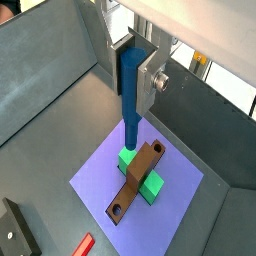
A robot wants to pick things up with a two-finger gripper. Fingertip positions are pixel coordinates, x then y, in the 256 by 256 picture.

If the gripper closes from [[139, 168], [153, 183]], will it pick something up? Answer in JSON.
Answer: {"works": false, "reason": "too_narrow"}

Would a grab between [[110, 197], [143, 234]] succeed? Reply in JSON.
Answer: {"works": false, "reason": "off_balance"}

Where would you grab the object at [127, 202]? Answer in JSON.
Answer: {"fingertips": [[128, 162], [161, 198]]}

